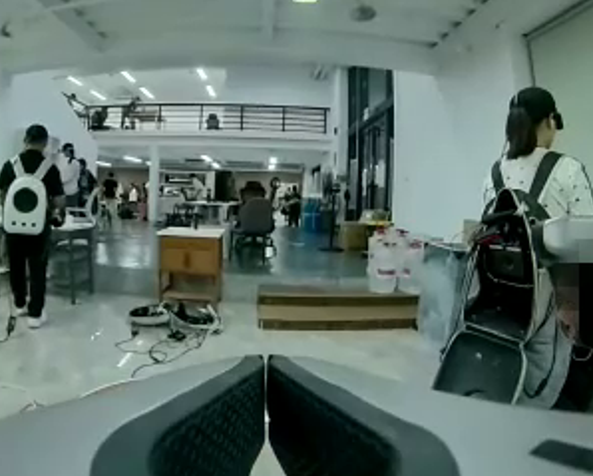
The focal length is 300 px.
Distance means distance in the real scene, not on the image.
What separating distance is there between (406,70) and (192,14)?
245.9 cm

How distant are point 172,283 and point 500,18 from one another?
4109mm

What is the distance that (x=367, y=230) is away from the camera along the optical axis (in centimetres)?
492.7

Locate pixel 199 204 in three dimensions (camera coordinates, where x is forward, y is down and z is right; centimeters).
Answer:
(378.8, -43.4, -126.3)

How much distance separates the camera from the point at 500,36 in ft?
6.788

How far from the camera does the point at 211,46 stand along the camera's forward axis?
2.775 metres

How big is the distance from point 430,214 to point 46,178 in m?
4.041

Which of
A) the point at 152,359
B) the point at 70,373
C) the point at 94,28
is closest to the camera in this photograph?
the point at 70,373

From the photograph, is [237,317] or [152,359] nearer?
[152,359]

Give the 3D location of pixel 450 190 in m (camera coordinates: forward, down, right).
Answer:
(3.147, -0.496, 1.704)

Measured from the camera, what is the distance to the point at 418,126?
373.9 centimetres

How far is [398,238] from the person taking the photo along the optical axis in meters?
3.284

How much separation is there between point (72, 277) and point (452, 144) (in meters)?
4.255

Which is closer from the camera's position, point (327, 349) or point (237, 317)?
point (327, 349)

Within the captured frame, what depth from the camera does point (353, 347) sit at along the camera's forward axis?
95.63 inches

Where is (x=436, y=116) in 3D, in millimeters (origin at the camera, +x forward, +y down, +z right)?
(3288, -1406, 1701)

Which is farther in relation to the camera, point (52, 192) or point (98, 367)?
point (52, 192)

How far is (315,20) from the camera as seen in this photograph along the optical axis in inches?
102.75

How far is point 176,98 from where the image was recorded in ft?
16.991

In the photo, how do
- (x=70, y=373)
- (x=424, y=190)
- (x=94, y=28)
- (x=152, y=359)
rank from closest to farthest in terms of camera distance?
(x=70, y=373), (x=152, y=359), (x=94, y=28), (x=424, y=190)

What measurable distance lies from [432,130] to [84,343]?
418.0 cm

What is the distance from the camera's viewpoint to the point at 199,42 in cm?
274.5

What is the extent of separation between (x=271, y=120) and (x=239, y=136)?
0.704m
